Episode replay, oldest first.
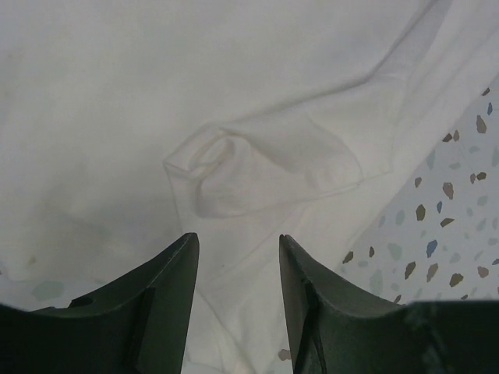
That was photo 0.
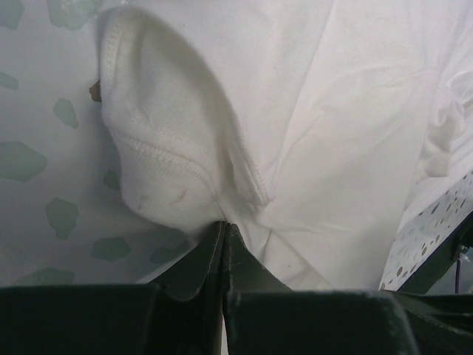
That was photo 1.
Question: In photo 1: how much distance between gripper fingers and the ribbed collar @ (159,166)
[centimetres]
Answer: 6

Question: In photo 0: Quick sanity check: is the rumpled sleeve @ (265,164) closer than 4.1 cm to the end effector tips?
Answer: no

